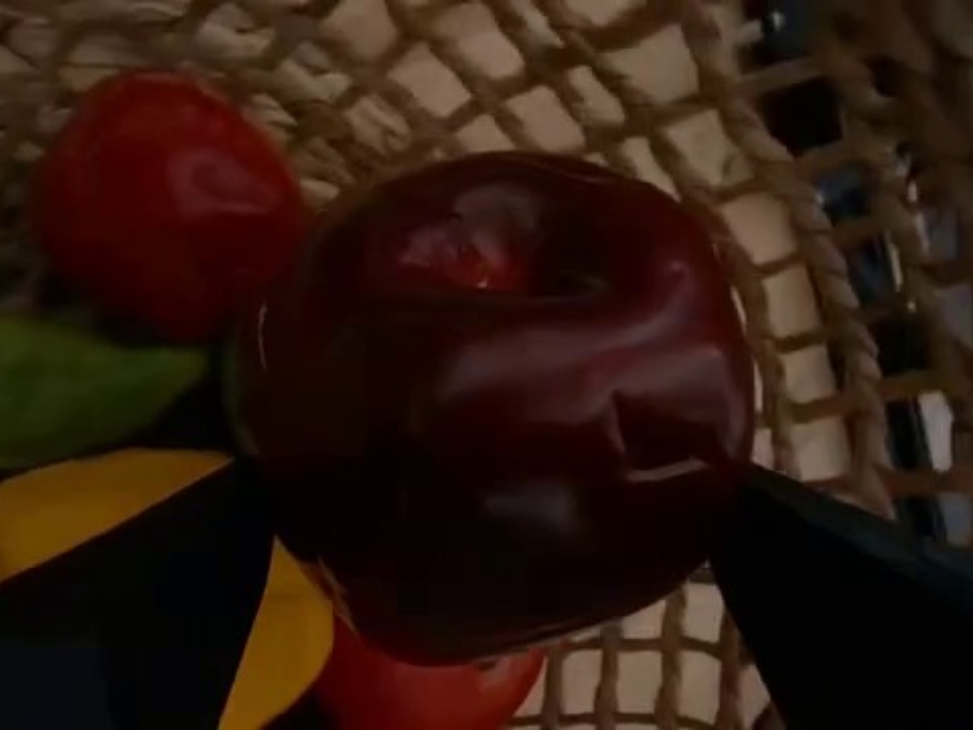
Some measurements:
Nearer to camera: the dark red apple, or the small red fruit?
dark red apple
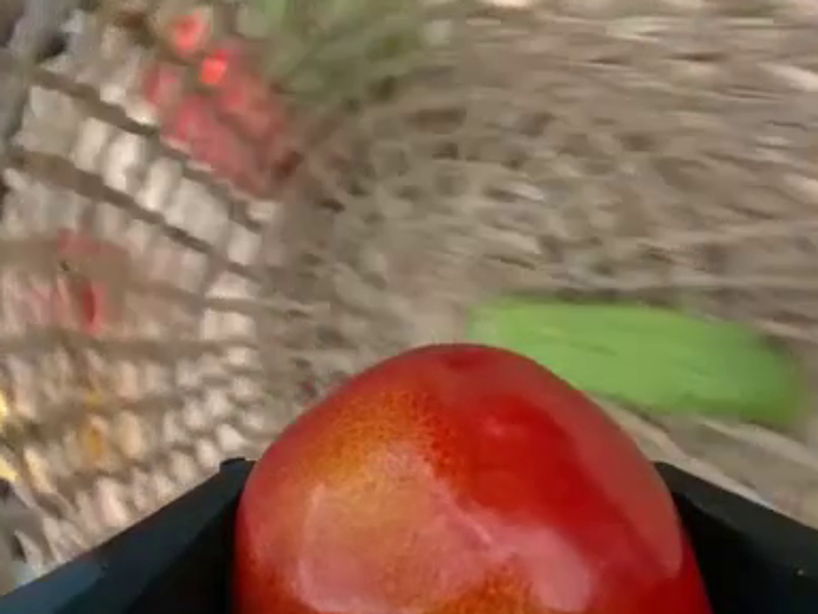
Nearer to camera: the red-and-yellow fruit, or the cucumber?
red-and-yellow fruit
